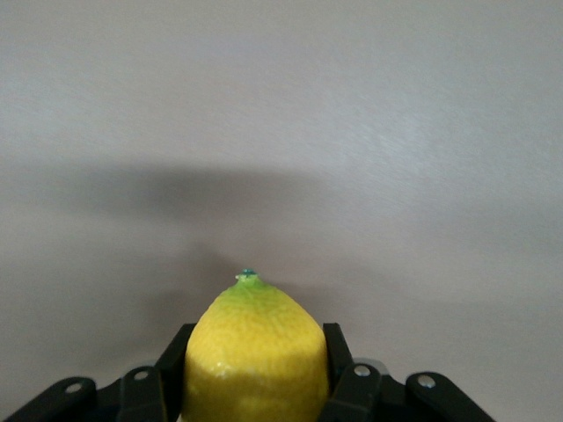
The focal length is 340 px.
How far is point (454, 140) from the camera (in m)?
0.204
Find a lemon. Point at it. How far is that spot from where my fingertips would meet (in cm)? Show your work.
Where the fingertips would meet: pixel (261, 336), depth ~ 16.4 cm
Lemon: pixel (255, 368), depth ~ 11.5 cm
Forward = object depth - fingertip depth = 11.5 - 16.4 = -4.9 cm
Right of the fingertips ~ 0.1 cm
Down from the fingertips ~ -0.7 cm
Distance = sqrt(forward**2 + right**2 + down**2) = sqrt((-4.9)**2 + 0.1**2 + (-0.7)**2) = 5.0 cm
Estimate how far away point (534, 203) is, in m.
0.208
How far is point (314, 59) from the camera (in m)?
0.199
